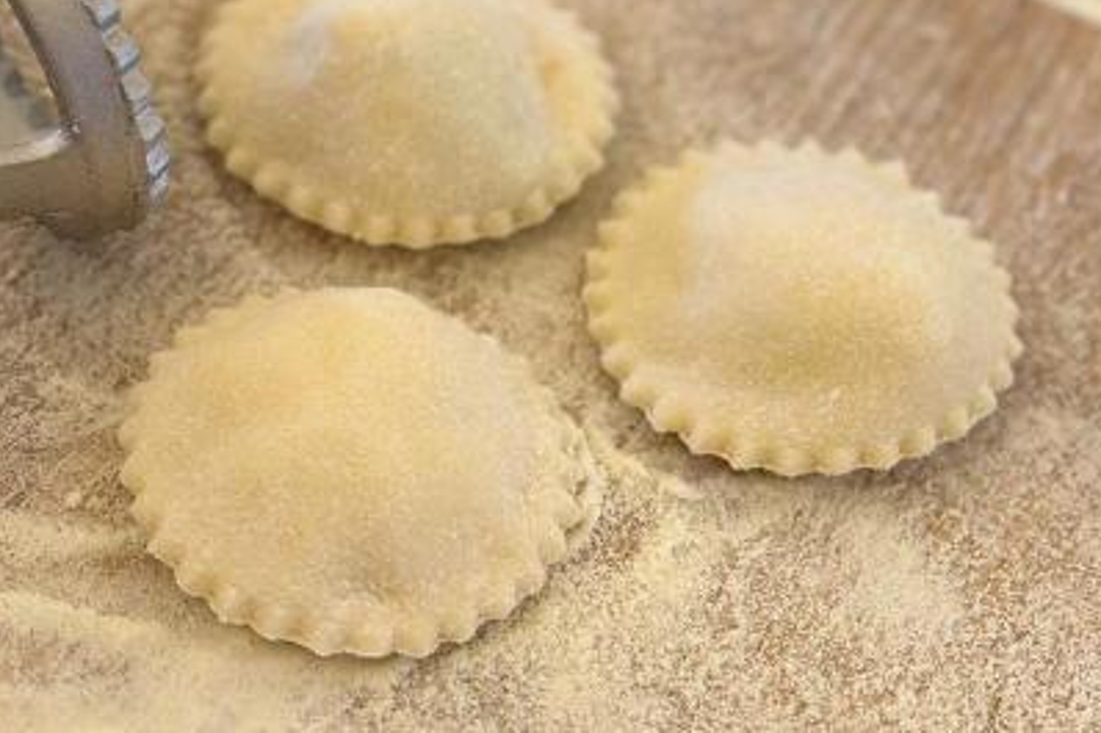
What distance is the pale pasta dough at x=349, y=471 from the camera at?
Answer:
41.4 cm
How far is pixel x=609, y=150 from where the picture was taken?
Answer:
47.6 cm
Estimate how far from the lens pixel x=125, y=123 is.
Answer:
42.0 cm
Camera-to-pixel x=396, y=161 range?
Answer:
45.8 cm
